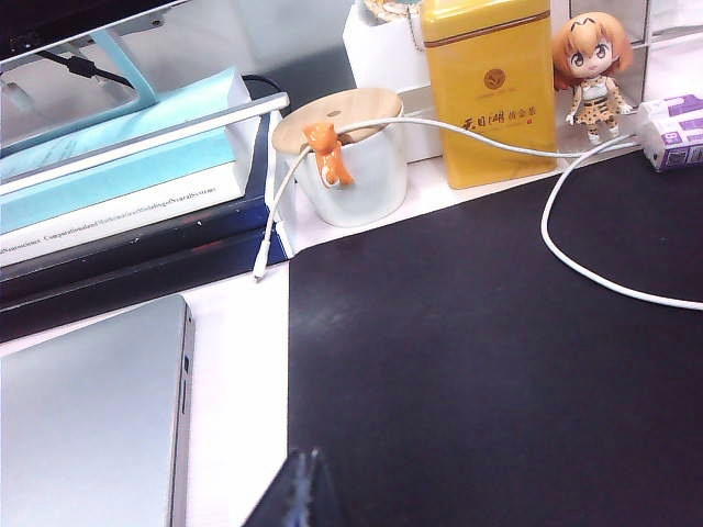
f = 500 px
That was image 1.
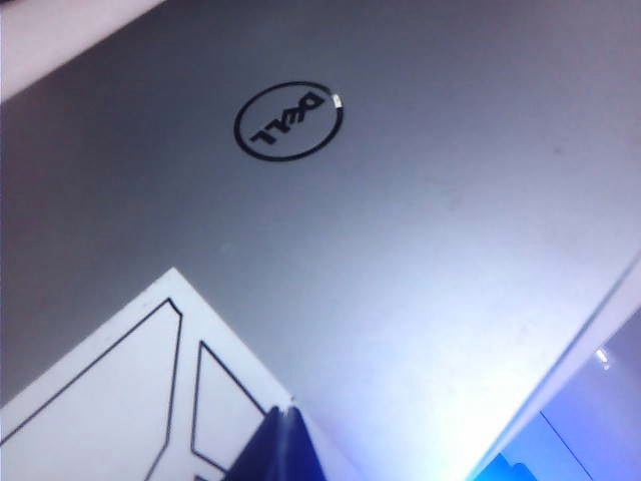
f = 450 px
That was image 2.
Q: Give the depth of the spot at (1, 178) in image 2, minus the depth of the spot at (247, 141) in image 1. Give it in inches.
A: -11 in
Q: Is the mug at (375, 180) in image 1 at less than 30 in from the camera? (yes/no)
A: yes
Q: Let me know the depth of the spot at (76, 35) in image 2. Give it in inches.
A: 9 in
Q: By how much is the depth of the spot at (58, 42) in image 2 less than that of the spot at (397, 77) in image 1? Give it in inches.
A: 8 in
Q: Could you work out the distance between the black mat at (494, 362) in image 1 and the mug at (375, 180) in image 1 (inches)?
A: 7 in
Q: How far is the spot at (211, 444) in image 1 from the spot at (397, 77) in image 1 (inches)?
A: 12 in
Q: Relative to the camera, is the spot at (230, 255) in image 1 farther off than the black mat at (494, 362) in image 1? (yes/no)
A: yes
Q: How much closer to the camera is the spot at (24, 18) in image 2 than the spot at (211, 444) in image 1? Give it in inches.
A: 2 in
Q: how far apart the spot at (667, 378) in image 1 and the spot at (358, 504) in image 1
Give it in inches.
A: 6 in
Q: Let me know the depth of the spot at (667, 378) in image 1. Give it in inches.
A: 9 in
